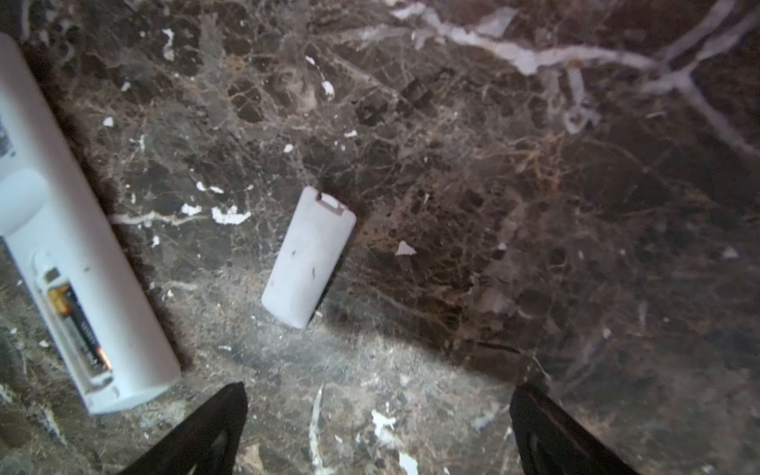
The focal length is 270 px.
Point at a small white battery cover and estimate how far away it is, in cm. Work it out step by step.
Location: (307, 256)
Edge pixels: (280, 247), (334, 270)
Span in the image = √((334 - 280)² + (270 - 247)²) = 59 px
True span ≈ 2.5 cm
Depth = focal length · true span / span in the image = 270 · 2.5 / 59 = 11.4 cm
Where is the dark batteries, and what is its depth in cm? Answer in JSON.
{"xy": [76, 321], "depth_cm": 13.4}
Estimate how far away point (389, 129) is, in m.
0.11
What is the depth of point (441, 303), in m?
0.11
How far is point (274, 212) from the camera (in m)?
0.12
